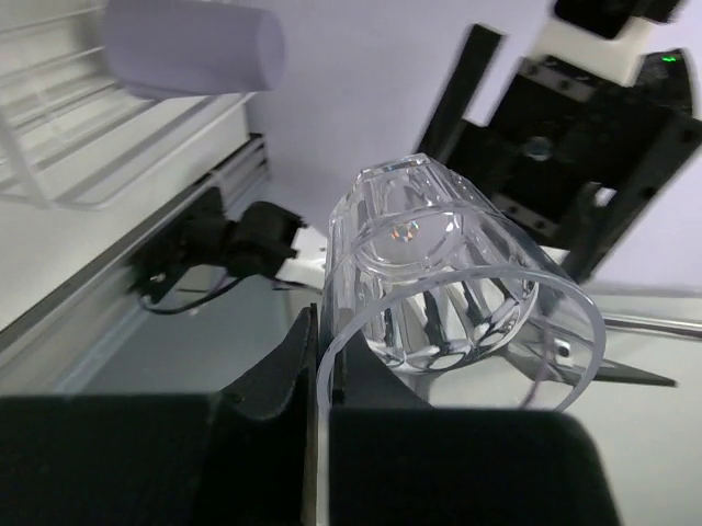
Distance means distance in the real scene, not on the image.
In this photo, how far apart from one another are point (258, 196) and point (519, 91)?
1.935 ft

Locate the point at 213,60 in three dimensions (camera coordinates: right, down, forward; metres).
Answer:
(-0.108, -0.163, 0.339)

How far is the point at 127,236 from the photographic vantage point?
1.506ft

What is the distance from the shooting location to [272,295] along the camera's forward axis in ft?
3.00

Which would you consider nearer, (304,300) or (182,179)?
(182,179)

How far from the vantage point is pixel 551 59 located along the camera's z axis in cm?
25.1

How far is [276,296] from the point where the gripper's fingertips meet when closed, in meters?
0.81

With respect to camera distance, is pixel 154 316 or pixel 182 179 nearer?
pixel 154 316

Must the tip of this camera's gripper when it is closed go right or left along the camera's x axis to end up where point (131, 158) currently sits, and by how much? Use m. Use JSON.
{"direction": "left", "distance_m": 0.153}

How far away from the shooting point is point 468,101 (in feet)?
0.81

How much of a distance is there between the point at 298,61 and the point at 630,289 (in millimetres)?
780

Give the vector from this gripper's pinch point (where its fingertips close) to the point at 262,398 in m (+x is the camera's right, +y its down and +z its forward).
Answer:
(-0.009, 0.005, -0.076)

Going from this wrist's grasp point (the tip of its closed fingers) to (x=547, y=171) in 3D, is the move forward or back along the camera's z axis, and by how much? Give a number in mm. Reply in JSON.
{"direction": "forward", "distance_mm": 122}

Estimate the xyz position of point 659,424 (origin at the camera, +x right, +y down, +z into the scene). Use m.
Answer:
(0.815, 0.417, 1.114)

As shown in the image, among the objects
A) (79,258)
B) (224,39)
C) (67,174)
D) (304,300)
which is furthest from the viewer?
(304,300)

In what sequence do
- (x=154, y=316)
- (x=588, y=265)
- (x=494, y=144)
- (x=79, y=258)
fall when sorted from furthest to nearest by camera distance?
(x=154, y=316) → (x=79, y=258) → (x=494, y=144) → (x=588, y=265)

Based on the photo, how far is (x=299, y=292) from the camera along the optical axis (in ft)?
3.39

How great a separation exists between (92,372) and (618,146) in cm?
48.2

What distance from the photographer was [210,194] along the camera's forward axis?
1.978ft

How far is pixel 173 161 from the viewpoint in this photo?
52.7cm

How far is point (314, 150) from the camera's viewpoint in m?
0.77

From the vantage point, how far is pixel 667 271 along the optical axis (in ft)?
2.74

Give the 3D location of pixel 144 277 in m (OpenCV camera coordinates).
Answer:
(-0.233, 0.014, 0.485)

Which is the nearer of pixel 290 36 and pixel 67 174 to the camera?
pixel 67 174

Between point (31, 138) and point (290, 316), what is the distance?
762mm

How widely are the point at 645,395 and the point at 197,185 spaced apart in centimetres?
114.7

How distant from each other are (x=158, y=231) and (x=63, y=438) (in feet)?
1.69
